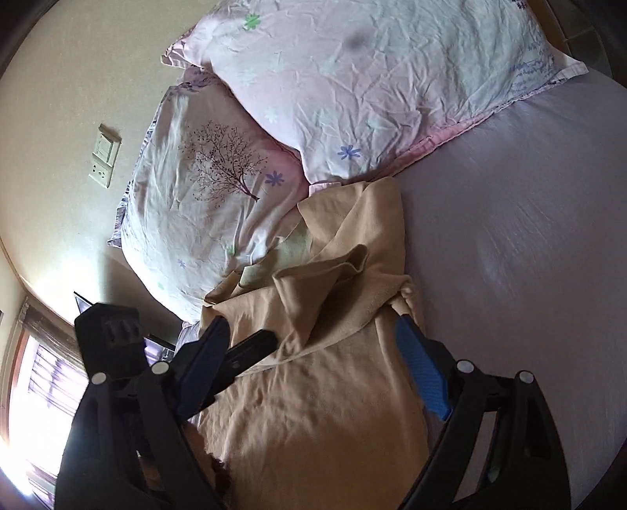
<question>What's the length of the vector from the spot at pixel column 289, row 396 to the spot at pixel column 263, row 343?
A: 35.8 centimetres B: 8.4 centimetres C: 17.3 centimetres</question>
<answer>B</answer>
<question>Does the camera see the spot at pixel column 227, row 229 at a greater distance than the spot at pixel column 390, row 235?
A: Yes B: No</question>
<answer>A</answer>
<question>Determine the distance from the spot at pixel column 390, row 235 to the spot at pixel column 310, row 146.
A: 2.6 centimetres B: 4.7 centimetres C: 14.6 centimetres D: 8.2 centimetres</question>
<answer>C</answer>
<question>is the spot at pixel column 310, row 146 more distant from the lens than the spot at pixel column 289, row 396
A: No B: Yes</question>
<answer>B</answer>
<question>From where the camera stands, is the spot at pixel column 286, row 88 or the spot at pixel column 182, row 368 closer?
A: the spot at pixel column 286, row 88 B: the spot at pixel column 182, row 368</question>
<answer>B</answer>
<question>please estimate depth for the spot at pixel column 263, row 343
A: 18.9 centimetres B: 32.0 centimetres</question>
<answer>A</answer>
<question>Measure the spot at pixel column 286, row 88 to the spot at pixel column 227, row 229, straight line.
A: 6.7 centimetres B: 12.4 centimetres C: 42.4 centimetres D: 22.9 centimetres</question>
<answer>D</answer>
